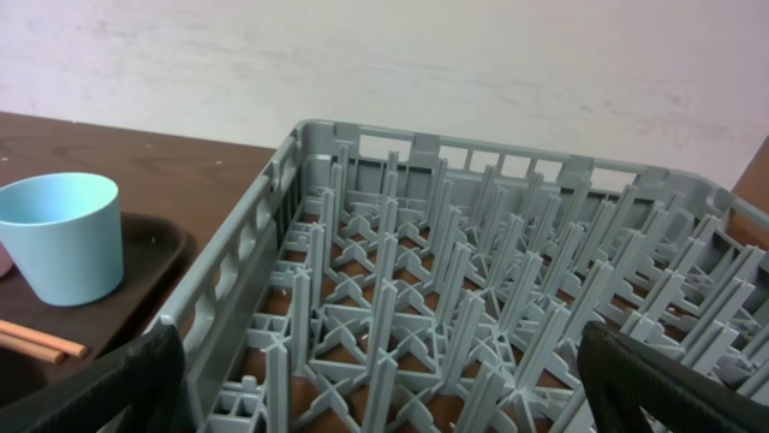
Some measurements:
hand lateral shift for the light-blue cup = Left by 253 millimetres
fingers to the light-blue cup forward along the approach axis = 204 millimetres
